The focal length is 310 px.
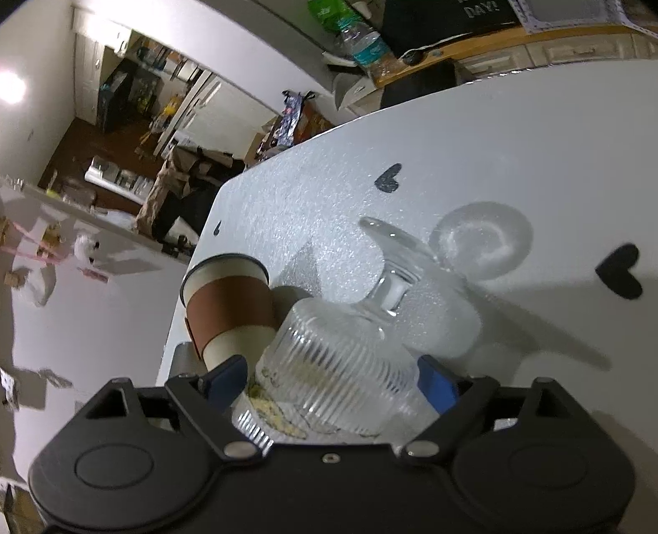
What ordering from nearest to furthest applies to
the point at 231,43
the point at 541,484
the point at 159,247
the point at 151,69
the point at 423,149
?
the point at 541,484 → the point at 423,149 → the point at 159,247 → the point at 231,43 → the point at 151,69

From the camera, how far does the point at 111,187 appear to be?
2.528m

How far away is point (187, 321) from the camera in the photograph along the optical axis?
0.753 feet

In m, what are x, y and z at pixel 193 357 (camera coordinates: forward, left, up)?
(0.247, 0.120, -0.078)

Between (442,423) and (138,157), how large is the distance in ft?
11.097

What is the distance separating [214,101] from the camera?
5.423 feet

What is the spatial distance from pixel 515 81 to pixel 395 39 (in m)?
1.278

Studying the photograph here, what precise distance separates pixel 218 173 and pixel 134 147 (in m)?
2.199

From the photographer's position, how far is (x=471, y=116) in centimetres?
18.5

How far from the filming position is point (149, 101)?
2342 mm

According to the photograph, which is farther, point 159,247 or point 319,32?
point 319,32

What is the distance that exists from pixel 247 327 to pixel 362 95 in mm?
1455

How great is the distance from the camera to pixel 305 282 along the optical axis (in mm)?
248

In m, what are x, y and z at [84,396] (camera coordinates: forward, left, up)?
(0.769, 0.872, -0.442)

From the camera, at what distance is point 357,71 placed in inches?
52.67

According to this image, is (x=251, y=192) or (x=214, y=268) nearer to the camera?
(x=214, y=268)

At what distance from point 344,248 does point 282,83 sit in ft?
5.020

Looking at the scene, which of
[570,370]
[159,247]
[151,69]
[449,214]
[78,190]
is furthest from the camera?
[78,190]

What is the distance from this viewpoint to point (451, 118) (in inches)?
7.76

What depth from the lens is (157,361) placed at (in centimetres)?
96.8

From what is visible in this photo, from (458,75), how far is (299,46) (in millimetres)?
779

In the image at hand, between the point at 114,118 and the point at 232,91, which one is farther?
the point at 114,118

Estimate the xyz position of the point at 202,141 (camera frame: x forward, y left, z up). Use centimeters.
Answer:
(214.3, 98.8, 98.8)
